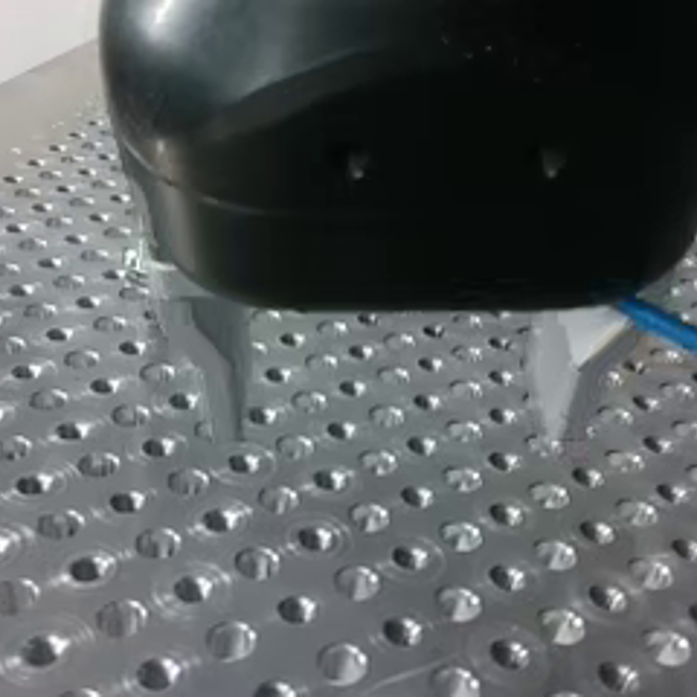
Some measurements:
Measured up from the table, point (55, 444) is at 0 millimeters.
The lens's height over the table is 125 millimeters.
